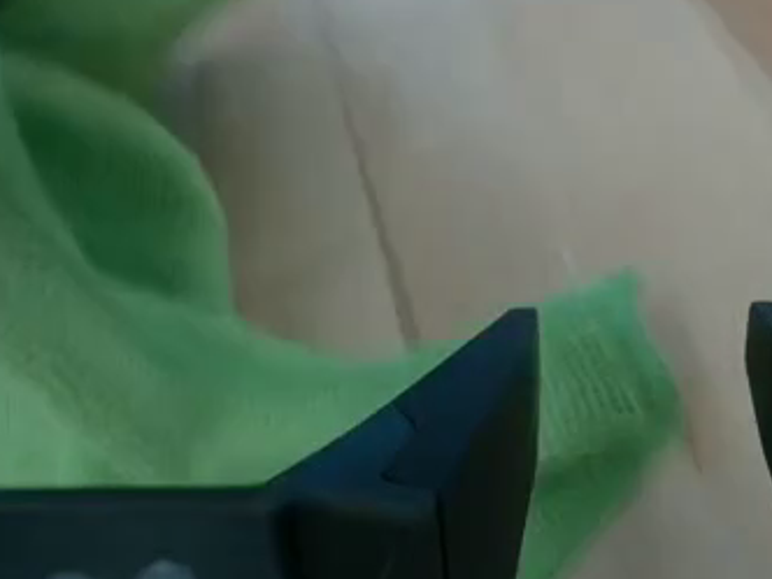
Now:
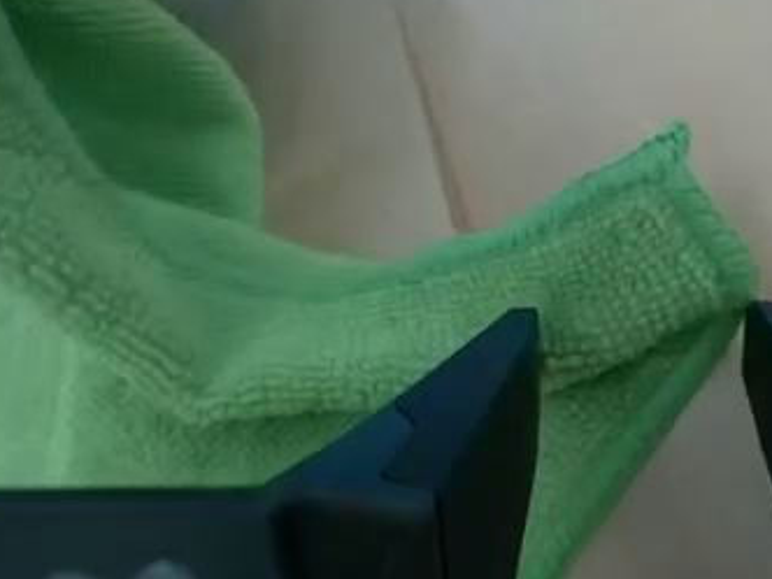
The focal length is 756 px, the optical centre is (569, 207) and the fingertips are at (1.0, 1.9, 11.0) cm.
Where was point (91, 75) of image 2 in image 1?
[82, 187]
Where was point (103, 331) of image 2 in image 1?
[96, 428]
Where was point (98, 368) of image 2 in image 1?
[89, 453]
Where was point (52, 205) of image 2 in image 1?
[53, 307]
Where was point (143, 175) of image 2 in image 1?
[128, 273]
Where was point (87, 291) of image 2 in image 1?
[84, 394]
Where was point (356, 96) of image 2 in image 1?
[313, 198]
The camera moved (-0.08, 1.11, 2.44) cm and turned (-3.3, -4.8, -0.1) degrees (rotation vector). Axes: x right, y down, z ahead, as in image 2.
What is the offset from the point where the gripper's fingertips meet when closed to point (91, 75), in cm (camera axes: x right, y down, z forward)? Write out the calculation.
In image 1: (82, 187)
Lens distortion: small
With the camera's turn undone = (82, 187) rotated by (3.3, 4.8, 0.1) degrees = (166, 145)
Parallax in x = 166 - 91 = 75 px
Pixels from centre = 166 - 569 = -403 px
Depth = (focal length * move right - pixels from centre * move ahead) / parallax = (756 * (-0.08) - (-403) * 2.44) / 75 = (-60.48 - (-983.32)) / 75 = 922.84 / 75 = 12.3 cm
Right of the camera = (x - centre x) * depth / focal length = (91 - 569) * 12.3 / 756 = -7.8 cm
Down from the camera = (y - centre y) * depth / focal length = (75 - 207) * 12.3 / 756 = -2.1 cm
Offset = (right, down, depth) - fingertips = (-7.8, -2.1, 12.3) - (1.0, 1.9, 11.0) = (-8.8, -4.0, 1.3) cm
Would closing now pinch that exact spot? no
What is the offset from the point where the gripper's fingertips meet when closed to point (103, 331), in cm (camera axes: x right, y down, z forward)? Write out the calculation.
In image 1: (96, 428)
Lens distortion: small
With the camera's turn undone = (96, 428) rotated by (3.3, 4.8, 0.1) degrees = (186, 372)
Parallax in x = 186 - 103 = 83 px
Pixels from centre = 186 - 569 = -383 px
Depth = (focal length * move right - pixels from centre * move ahead) / parallax = (756 * (-0.08) - (-383) * 2.44) / 83 = (-60.48 - (-934.52)) / 83 = 874.04 / 83 = 10.5 cm
Right of the camera = (x - centre x) * depth / focal length = (103 - 569) * 10.5 / 756 = -6.5 cm
Down from the camera = (y - centre y) * depth / focal length = (331 - 207) * 10.5 / 756 = 1.7 cm
Offset = (right, down, depth) - fingertips = (-6.5, 1.7, 10.5) - (1.0, 1.9, 11.0) = (-7.5, -0.2, -0.5) cm
Would closing now pinch that exact spot? no
